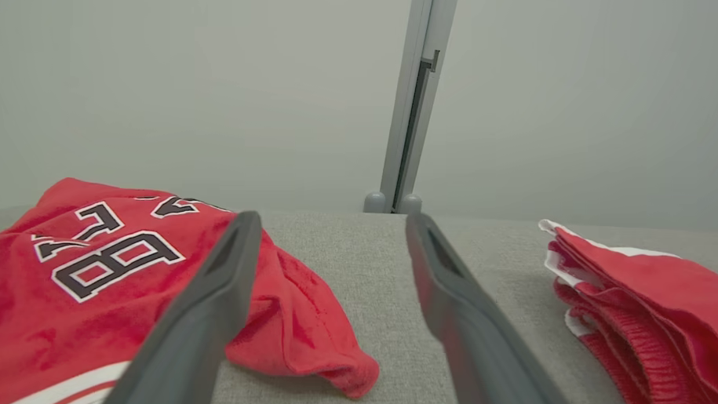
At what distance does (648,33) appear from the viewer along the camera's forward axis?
0.636 metres

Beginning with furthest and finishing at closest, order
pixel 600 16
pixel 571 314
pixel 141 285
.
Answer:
1. pixel 600 16
2. pixel 571 314
3. pixel 141 285

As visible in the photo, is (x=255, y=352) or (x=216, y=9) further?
(x=216, y=9)

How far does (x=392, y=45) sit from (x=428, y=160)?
215mm

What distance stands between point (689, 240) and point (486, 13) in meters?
0.417

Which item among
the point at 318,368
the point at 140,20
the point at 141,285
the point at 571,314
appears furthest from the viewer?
the point at 140,20

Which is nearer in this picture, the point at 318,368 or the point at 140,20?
the point at 318,368

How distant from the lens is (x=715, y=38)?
0.647m

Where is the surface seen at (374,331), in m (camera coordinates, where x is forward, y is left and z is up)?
(0.256, -0.010, -0.086)

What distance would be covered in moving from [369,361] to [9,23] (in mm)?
722

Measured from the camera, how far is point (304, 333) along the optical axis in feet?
0.751

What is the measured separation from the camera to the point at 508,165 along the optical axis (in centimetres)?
73.3

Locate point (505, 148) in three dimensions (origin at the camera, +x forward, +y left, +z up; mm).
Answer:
(716, -270, 98)

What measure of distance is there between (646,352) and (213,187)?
65.9 cm

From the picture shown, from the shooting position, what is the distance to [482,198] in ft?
2.502

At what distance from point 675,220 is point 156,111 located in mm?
1050

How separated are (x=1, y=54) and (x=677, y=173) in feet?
4.027

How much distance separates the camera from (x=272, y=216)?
0.397 metres

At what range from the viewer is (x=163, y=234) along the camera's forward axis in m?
0.245

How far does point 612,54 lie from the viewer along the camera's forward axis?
2.125 ft

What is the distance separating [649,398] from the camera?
213mm

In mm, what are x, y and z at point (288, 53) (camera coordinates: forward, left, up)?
(602, 112, 235)

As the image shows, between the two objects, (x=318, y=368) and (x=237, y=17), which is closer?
(x=318, y=368)
